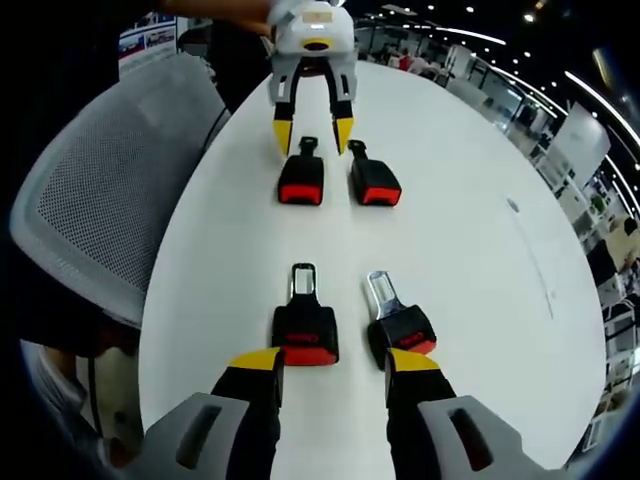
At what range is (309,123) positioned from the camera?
35.9cm

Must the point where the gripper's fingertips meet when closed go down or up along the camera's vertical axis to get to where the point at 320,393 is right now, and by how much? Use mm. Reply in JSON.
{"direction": "down", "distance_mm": 57}

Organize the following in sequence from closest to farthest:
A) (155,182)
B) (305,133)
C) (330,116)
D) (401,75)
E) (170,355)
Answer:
1. (170,355)
2. (155,182)
3. (305,133)
4. (330,116)
5. (401,75)

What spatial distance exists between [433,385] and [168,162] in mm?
372

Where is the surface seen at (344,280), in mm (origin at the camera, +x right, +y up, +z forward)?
(17, -31, 200)

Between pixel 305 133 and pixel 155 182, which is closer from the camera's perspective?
pixel 155 182

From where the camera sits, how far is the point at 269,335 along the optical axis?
165 millimetres

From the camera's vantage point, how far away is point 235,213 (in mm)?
226

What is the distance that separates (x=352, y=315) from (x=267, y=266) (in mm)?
92

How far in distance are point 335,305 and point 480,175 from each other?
1.430 feet

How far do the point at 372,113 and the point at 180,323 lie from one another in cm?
54.3

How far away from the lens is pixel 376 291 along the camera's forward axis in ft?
0.633

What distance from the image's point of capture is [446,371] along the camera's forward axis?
0.159 m

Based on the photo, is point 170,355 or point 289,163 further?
point 289,163

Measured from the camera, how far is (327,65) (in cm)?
18.4

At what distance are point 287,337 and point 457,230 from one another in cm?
25.5

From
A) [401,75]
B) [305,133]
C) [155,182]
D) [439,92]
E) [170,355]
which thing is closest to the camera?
[170,355]

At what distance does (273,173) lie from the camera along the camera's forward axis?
268 millimetres

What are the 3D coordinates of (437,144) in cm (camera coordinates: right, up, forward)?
(25.2, 23.7, 39.6)

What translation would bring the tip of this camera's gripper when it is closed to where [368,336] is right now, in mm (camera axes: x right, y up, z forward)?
(32, -16, 48)

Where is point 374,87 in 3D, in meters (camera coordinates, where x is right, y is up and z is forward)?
(0.173, 0.588, 0.600)

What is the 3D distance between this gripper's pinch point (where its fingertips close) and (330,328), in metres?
0.027

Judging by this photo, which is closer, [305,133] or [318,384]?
[318,384]

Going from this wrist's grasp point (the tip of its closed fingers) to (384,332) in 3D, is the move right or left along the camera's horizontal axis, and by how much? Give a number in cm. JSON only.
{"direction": "right", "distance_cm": 4.1}

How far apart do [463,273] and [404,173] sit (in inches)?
6.95

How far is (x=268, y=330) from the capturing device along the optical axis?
0.549 feet

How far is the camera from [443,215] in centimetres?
26.7
